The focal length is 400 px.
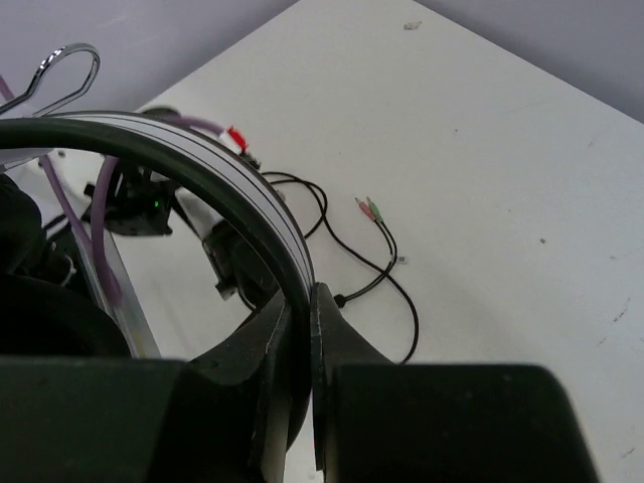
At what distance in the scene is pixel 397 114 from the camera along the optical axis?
0.627m

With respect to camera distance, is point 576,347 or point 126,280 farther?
point 126,280

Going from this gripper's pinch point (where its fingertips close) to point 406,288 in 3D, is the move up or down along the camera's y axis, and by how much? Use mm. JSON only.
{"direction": "down", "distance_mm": 34}

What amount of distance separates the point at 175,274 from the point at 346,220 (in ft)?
0.883

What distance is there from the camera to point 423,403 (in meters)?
0.032

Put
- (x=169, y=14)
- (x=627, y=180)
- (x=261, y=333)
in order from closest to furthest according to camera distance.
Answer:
(x=261, y=333) < (x=627, y=180) < (x=169, y=14)

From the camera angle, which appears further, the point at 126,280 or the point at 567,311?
the point at 126,280

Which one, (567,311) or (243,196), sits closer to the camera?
(243,196)

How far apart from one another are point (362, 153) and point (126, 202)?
1.175 feet

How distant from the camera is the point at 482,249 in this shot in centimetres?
49.2

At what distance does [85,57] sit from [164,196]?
21.89 inches

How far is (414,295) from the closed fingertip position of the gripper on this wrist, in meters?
0.361

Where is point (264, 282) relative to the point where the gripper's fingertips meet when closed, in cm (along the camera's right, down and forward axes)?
(-4.4, 1.3, 19.1)

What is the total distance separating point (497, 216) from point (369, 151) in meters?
0.213

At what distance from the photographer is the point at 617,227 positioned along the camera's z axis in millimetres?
463

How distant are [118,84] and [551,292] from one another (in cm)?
84.5

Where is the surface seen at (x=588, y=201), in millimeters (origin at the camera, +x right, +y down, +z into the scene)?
(331, -57, 486)

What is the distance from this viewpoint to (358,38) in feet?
2.417

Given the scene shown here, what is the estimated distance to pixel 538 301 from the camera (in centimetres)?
44.8

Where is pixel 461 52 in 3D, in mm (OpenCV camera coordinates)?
(233, -326, 655)

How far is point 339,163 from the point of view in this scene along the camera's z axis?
0.612 meters

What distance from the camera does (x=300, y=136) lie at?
658mm

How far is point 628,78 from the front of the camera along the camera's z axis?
50.7 cm

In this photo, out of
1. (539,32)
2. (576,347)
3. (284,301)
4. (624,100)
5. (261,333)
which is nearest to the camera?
(261,333)

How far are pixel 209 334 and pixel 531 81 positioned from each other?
60.2cm

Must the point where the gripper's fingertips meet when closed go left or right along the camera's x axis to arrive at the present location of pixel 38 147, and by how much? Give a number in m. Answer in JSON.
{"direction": "left", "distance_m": 0.067}

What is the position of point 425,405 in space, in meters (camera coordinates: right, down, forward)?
(0.008, 0.013, 0.032)
